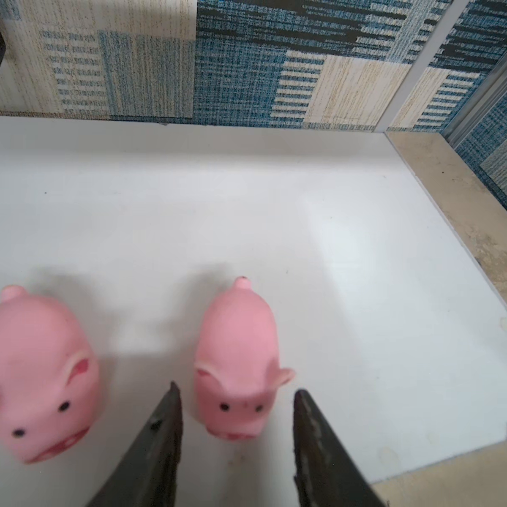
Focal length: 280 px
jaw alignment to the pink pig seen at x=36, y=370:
2.2 in to the left, then 0.9 in up
